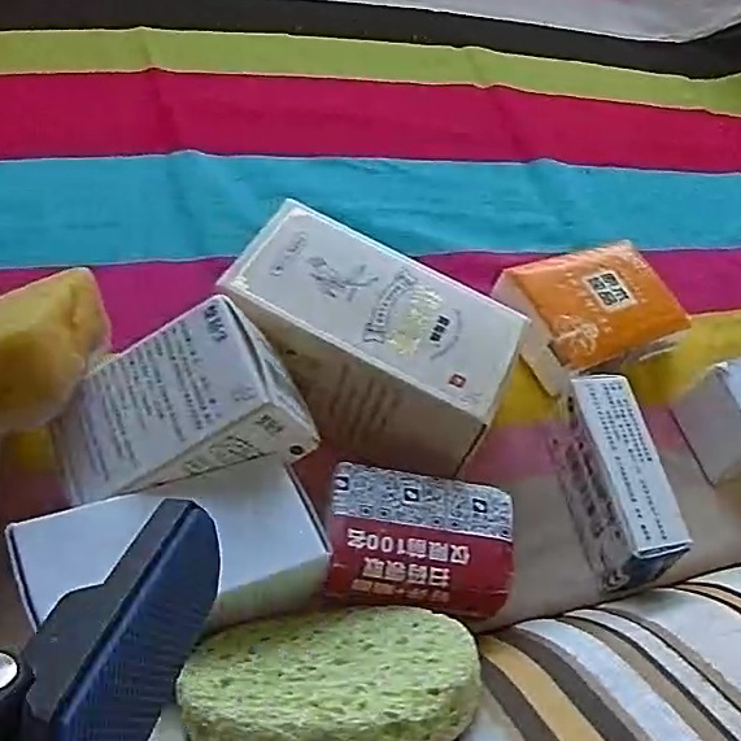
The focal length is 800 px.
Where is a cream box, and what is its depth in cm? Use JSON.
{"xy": [384, 345], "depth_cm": 24.7}
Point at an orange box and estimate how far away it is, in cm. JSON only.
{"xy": [595, 303], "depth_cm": 32.4}
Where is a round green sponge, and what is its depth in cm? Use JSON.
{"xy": [332, 692], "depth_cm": 17.0}
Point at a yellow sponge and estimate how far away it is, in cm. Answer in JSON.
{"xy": [11, 352], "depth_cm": 18.3}
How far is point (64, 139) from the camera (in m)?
0.322
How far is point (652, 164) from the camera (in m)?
0.465
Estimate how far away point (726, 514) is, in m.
0.311
